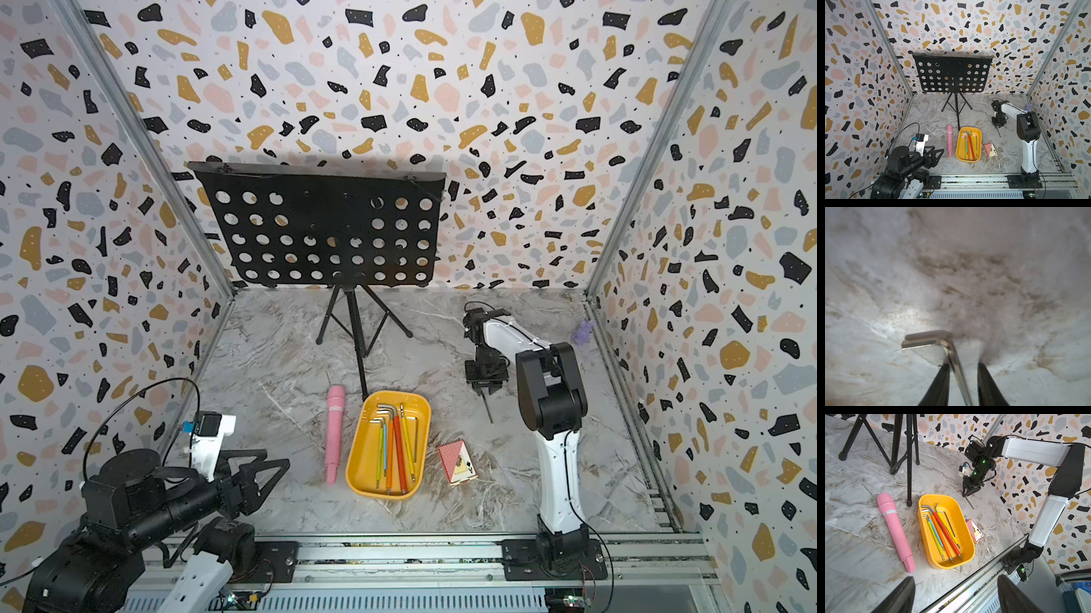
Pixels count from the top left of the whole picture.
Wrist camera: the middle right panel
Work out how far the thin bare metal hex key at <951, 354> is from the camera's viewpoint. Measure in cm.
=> 8.5
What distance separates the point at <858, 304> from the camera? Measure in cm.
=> 6.6
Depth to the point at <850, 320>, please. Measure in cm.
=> 7.1
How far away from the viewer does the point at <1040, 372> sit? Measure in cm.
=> 10.3
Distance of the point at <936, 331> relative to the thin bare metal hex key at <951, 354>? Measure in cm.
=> 2.3
